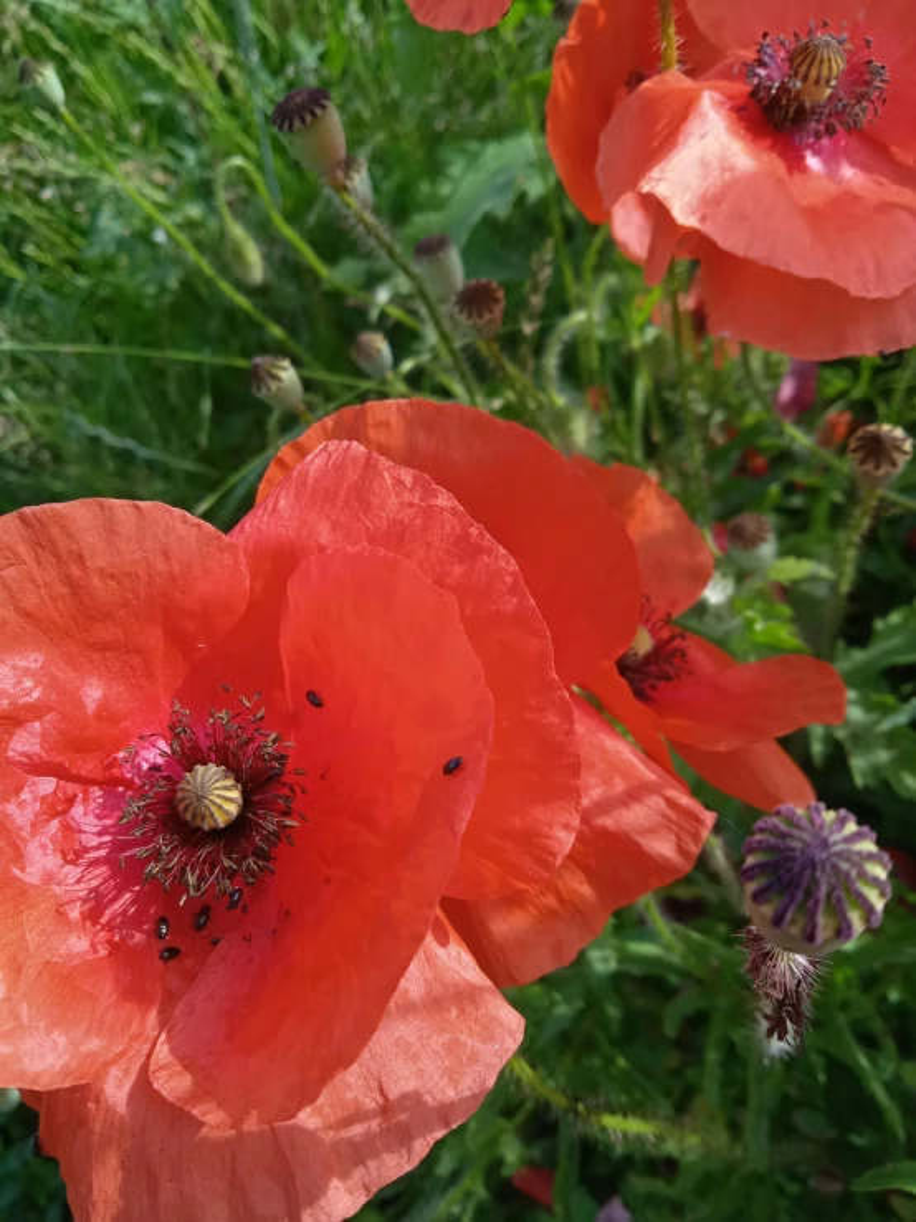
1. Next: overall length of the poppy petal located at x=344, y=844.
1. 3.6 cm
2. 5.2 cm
2
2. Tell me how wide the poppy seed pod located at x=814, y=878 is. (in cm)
1.4 cm
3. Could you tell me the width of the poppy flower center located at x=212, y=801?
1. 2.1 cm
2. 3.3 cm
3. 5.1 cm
1
